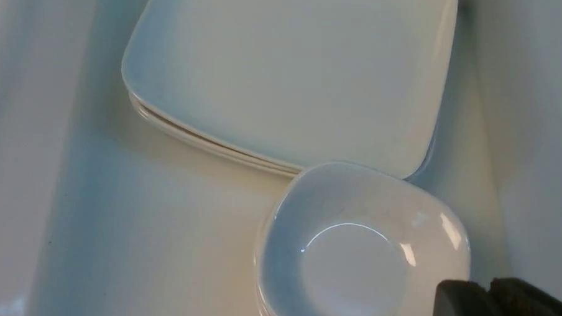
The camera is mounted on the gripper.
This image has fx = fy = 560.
(1) What depth does the camera see the point at <403, 74> at (centimetres)?
Solution: 47.1 cm.
(2) Could you estimate how far the point at <270, 272> is from the camera (centimetres)?
Solution: 34.3 cm.
(3) Find the distance between the point at <208, 241> and the point at <268, 170>. Measure in centimetres.
Solution: 6.9 cm.
